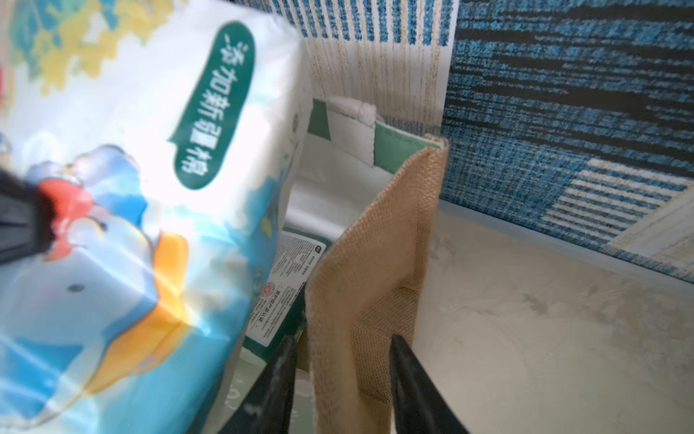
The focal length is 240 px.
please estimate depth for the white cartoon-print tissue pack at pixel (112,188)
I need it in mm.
78 millimeters
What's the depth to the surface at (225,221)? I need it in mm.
79 millimeters
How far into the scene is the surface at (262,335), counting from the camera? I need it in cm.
23.8 centimeters
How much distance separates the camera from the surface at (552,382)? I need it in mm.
238 millimeters
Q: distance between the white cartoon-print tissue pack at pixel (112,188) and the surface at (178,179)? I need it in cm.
2.1 centimeters
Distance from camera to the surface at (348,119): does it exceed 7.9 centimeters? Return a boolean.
true
